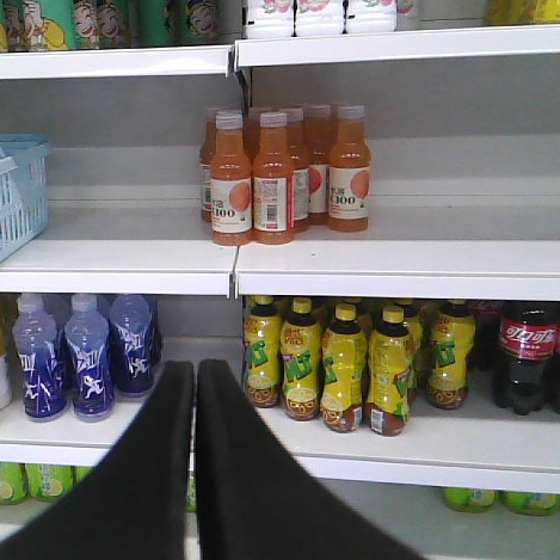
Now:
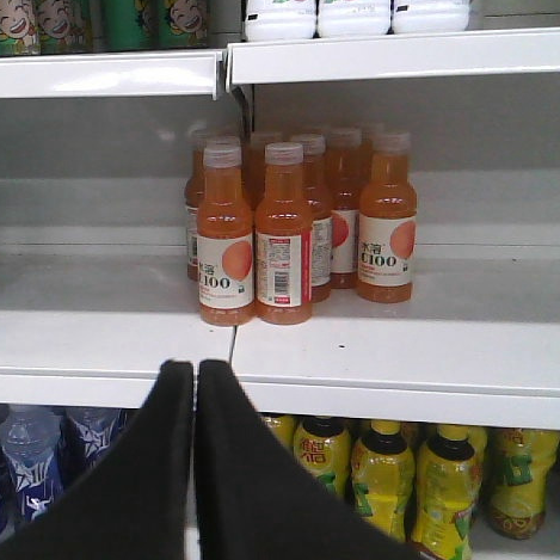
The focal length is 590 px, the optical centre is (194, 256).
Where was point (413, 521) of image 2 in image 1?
[368, 389]
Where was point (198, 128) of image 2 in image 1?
[210, 106]
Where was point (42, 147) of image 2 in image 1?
[87, 122]
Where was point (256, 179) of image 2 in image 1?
[253, 140]
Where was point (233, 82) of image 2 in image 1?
[238, 66]
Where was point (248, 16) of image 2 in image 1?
[248, 22]
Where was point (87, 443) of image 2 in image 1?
[127, 343]
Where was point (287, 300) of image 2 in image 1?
[275, 226]
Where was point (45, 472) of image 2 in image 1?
[98, 358]
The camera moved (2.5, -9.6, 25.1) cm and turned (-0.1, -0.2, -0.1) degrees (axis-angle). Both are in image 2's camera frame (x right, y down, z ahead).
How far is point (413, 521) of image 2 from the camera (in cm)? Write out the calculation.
In image 1: (368, 389)
Lens distortion: small
With the camera's turn undone = (368, 389) rotated by (0.1, 0.2, 0.1) degrees = (370, 388)
Disparity in y = 388 - 521 = -133 px
Pixels from centre = 388 - 256 = 132 px
Depth = (focal length × move down - pixels from centre × move ahead) / disparity = (590 × (-9.6) - 132 × 25.1) / (-133) = (-5664 - 3313.2) / (-133) = -8977.2 / (-133) = 67.5 cm
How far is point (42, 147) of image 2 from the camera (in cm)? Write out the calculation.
In image 1: (87, 122)
Lens distortion: small
With the camera's turn undone = (87, 122) rotated by (0.1, 0.2, 0.1) degrees = (89, 121)
Disparity in x = 89 - 42 = 47 px
Pixels from centre = 89 - 194 = -105 px
Depth = (focal length × move right - pixels from centre × move ahead) / disparity = (590 × 2.5 - (-105) × 25.1) / 47 = (1475 - (-2635.5)) / 47 = 4110.5 / 47 = 87.5 cm
